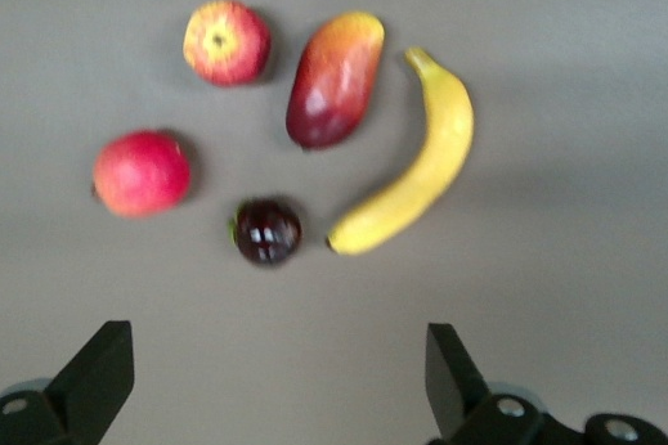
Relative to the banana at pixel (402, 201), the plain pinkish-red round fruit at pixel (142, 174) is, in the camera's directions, 21.7 centimeters left, 2.3 centimeters up and 1.4 centimeters back.
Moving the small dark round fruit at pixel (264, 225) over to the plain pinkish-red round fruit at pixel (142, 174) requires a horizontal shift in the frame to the left.
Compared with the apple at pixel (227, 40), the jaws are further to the right in the image.
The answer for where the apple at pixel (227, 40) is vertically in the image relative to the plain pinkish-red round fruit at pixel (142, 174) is up.
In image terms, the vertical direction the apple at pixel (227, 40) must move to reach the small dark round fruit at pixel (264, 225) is down.
